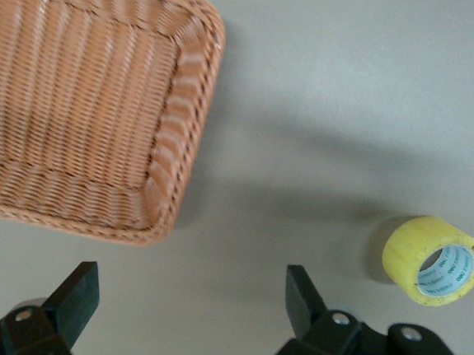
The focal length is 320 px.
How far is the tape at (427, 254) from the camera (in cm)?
41.5
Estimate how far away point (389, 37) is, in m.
0.36
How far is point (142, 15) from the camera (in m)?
0.30
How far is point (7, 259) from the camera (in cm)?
38.6
